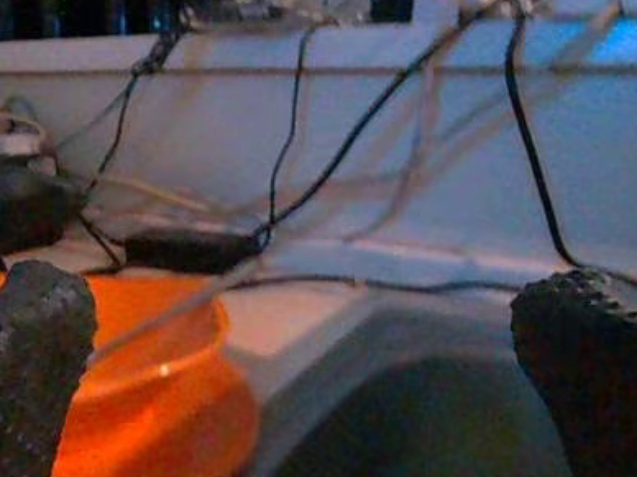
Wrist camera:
Checking: how far is the surface at (383, 0) from my camera right now?
Options: 0.188m | 0.102m | 0.348m | 0.643m
0.643m
What distance is the surface at (414, 113) from the camera at?
Options: 1.243m | 0.129m | 0.584m | 0.275m
0.584m
Can you tell how far the surface at (281, 394) is from the camera?
Options: 0.684m | 0.423m | 1.105m
0.423m
Find the depth of the surface at (138, 220).
Options: 0.744m | 0.174m | 0.360m
0.744m
For this photo, is the surface at (54, 323) or the surface at (368, 253) closer to the camera?
Options: the surface at (54, 323) | the surface at (368, 253)
the surface at (54, 323)
Between the surface at (281, 394) and the surface at (414, 113), how far is it?
Options: 0.402m | 0.564m | 0.286m
0.286m
Could you estimate how far the surface at (445, 23) is from the camera?
Options: 0.552m | 0.267m
0.552m
